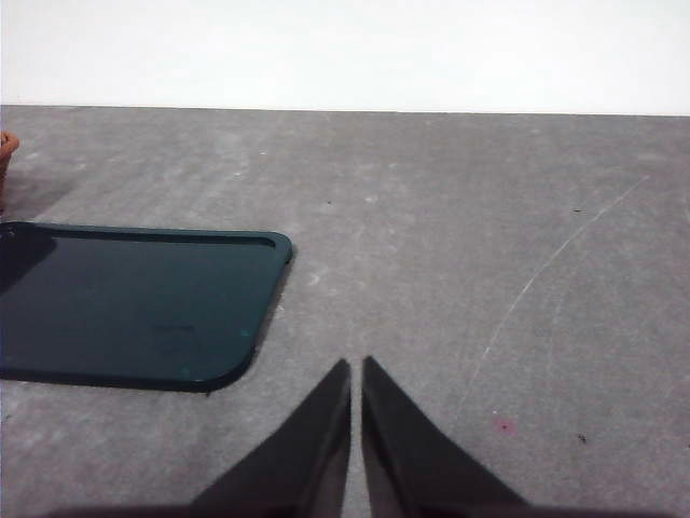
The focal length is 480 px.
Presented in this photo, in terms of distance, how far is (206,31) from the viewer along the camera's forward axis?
2.196ft

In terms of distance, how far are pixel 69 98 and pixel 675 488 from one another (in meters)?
0.853

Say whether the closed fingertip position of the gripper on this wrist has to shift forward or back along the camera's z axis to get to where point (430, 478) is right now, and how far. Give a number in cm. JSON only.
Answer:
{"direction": "back", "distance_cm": 5.2}

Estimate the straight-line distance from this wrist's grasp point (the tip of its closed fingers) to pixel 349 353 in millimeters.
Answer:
173

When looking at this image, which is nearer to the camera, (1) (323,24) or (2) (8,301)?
(2) (8,301)

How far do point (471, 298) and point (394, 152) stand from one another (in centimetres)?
27.8

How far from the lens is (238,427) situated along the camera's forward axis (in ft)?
0.819

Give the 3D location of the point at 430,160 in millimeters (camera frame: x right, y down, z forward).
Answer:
(87, -109, 546)

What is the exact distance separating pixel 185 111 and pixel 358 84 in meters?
0.256

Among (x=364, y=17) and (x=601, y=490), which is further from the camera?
(x=364, y=17)

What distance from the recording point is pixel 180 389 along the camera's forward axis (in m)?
0.270

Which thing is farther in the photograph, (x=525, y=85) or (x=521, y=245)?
(x=525, y=85)

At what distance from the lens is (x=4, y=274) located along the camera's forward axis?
1.194 ft

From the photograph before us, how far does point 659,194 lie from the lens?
46.3 cm

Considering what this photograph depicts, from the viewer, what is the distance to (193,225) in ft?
1.408

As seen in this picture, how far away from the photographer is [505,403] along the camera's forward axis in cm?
26.0

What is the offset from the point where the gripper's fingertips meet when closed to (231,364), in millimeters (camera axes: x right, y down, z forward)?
(-71, 32, 155)

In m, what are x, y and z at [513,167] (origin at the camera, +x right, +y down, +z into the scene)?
(0.172, -0.096, 0.524)

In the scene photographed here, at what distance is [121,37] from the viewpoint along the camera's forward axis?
0.686 metres

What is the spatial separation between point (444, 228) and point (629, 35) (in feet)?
1.371

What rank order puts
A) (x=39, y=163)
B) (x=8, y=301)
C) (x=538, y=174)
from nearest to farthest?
(x=8, y=301) < (x=538, y=174) < (x=39, y=163)

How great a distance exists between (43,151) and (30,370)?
0.411 m

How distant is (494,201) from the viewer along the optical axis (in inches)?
18.04

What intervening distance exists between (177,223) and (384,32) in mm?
394

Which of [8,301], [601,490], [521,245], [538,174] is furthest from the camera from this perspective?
[538,174]

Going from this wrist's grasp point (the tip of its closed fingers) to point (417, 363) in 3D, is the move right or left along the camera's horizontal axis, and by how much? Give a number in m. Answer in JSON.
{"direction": "right", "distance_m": 0.037}

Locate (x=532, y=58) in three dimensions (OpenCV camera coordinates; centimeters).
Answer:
(23.4, -26.0, 64.0)
